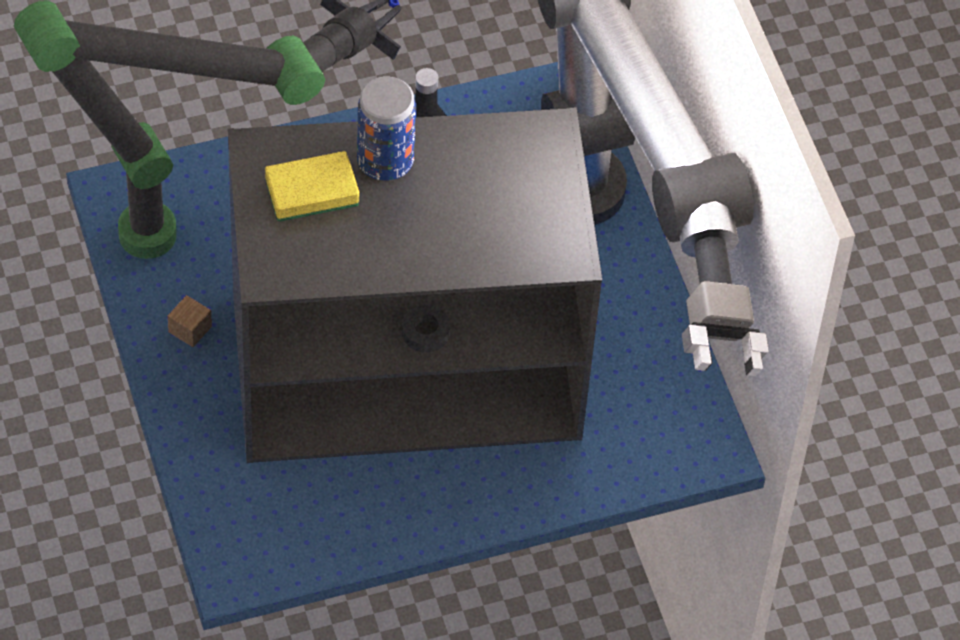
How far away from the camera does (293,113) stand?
606.0cm

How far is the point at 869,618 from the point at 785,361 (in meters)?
1.124

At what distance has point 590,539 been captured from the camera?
5611mm

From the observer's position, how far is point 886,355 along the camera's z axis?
5.830 m

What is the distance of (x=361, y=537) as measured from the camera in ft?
15.029

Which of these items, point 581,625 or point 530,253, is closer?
point 530,253

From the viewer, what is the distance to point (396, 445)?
465.1 centimetres

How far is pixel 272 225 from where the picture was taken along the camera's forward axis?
4384 mm

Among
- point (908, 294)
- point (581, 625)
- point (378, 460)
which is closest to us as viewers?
point (378, 460)

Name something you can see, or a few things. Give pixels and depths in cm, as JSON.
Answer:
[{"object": "sponge", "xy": [312, 186], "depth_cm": 438.4}]

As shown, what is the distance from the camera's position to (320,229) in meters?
4.383

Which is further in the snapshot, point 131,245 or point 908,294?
point 908,294

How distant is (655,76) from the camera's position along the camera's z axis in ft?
14.860

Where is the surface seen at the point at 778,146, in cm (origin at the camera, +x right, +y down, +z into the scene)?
(37.2, -21.6, 434.2)

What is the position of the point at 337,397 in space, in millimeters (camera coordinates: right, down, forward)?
(-192, 104, 4690)

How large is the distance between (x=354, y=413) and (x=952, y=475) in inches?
55.16

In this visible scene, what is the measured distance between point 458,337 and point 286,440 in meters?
0.295

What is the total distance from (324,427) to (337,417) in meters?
0.024
